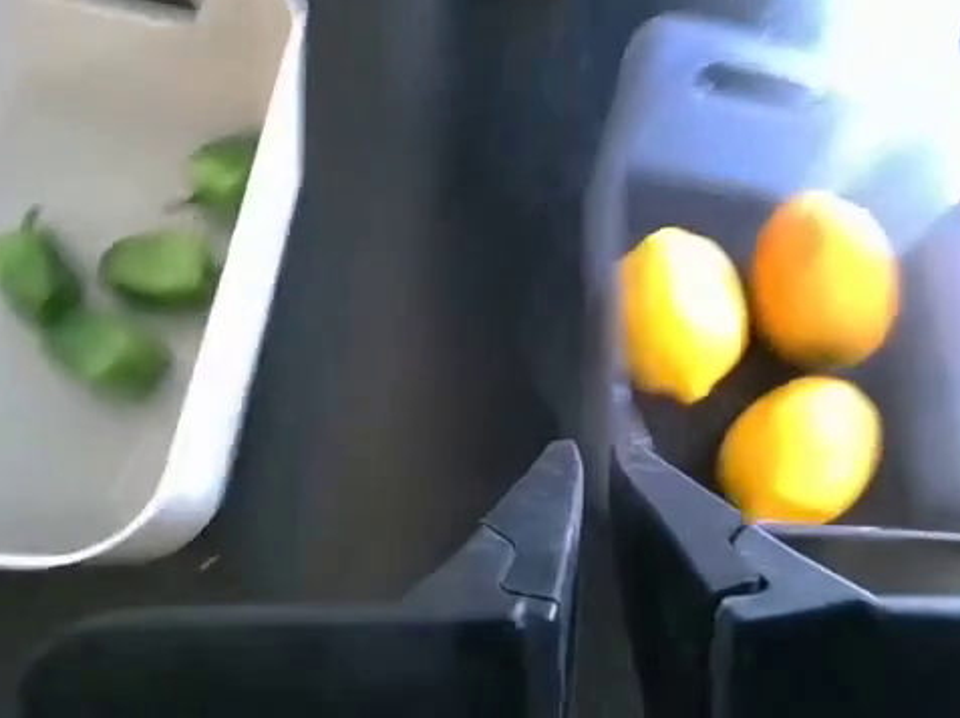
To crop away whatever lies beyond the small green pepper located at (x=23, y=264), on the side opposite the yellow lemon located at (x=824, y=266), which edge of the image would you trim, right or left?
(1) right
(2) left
(2) left
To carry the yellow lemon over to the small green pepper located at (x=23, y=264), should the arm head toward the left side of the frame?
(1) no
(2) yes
(2) yes
